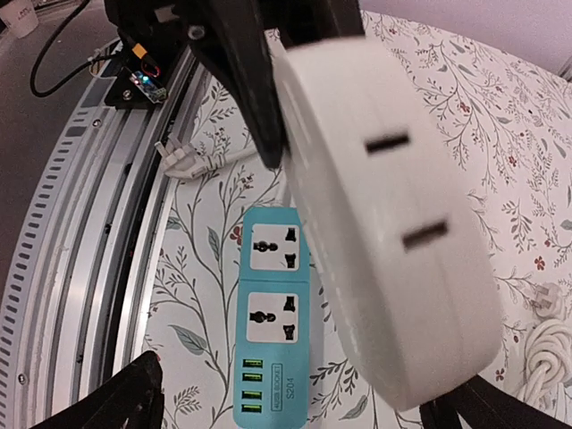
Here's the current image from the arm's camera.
camera-to-spot at <506, 313> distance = 226 mm
shallower of the spot at <341, 392> and the spot at <154, 204> = the spot at <341, 392>
depth reading for the spot at <457, 33> = 445 mm
the spot at <178, 137> distance to camera = 285 mm
which farther the spot at <494, 266> or the spot at <137, 64> = the spot at <137, 64>
est. distance the spot at <506, 313> to the spot at <154, 204> = 344 mm
